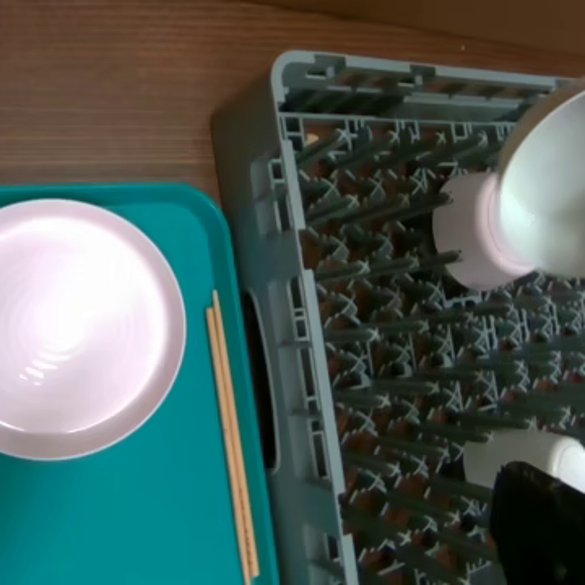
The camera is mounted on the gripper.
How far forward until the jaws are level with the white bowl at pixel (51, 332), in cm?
~26.7 cm
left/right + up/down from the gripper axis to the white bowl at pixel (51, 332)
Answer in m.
0.141 m to the left / 0.125 m down
